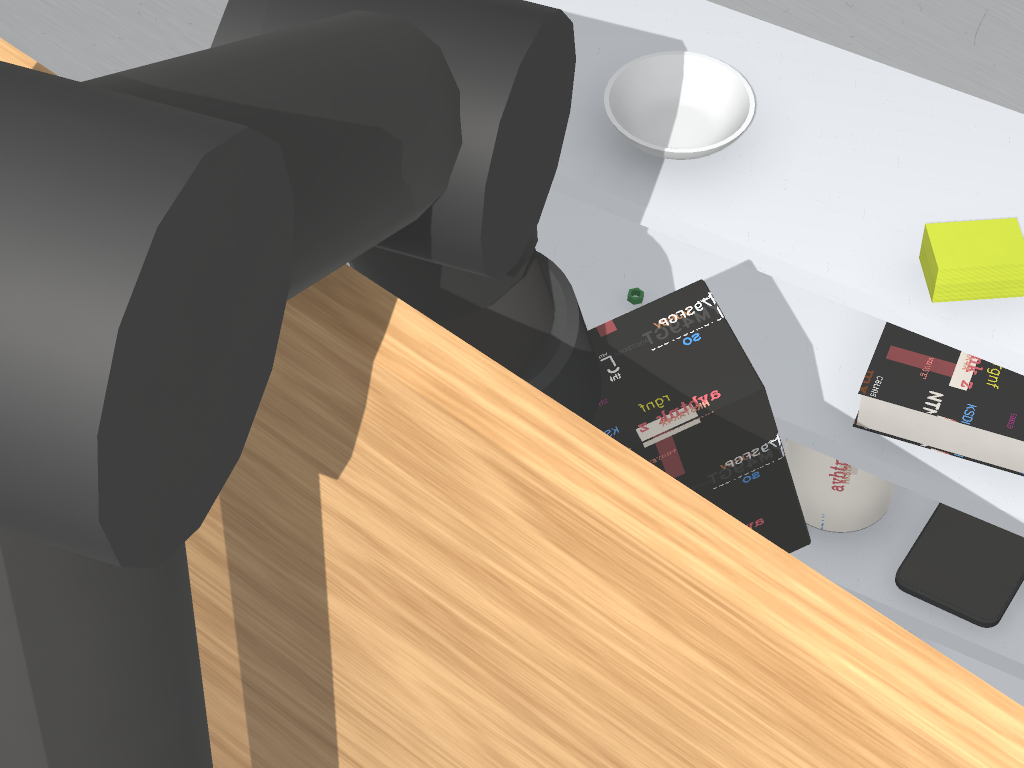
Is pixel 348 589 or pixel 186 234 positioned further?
pixel 348 589

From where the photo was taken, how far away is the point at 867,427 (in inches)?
60.80

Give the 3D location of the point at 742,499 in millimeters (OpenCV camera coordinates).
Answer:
(85, 43, 937)

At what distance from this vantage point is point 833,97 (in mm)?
1548

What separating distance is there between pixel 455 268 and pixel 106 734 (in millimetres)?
254

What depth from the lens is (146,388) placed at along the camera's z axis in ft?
1.338

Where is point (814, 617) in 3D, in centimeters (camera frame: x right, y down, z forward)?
(6.9, 5.3, 57.7)

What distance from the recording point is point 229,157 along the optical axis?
0.415m

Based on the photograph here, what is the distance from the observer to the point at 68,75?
2566 millimetres

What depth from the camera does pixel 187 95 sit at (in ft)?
1.639

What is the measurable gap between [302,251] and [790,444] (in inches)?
44.19

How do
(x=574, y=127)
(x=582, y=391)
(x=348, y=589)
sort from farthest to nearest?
1. (x=574, y=127)
2. (x=582, y=391)
3. (x=348, y=589)

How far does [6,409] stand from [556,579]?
0.830 ft

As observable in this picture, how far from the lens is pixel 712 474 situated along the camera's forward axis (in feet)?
3.020

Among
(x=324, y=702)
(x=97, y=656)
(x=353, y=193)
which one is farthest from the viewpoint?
(x=324, y=702)

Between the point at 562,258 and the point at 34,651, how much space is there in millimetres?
1188

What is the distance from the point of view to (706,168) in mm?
1506

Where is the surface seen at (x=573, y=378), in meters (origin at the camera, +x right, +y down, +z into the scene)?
(0.020, -0.002, 0.826)

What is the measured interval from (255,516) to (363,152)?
0.181 meters

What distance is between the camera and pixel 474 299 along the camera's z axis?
757mm

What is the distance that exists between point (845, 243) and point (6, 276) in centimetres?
110.5

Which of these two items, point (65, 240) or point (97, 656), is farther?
point (97, 656)

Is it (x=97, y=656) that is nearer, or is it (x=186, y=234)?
(x=186, y=234)
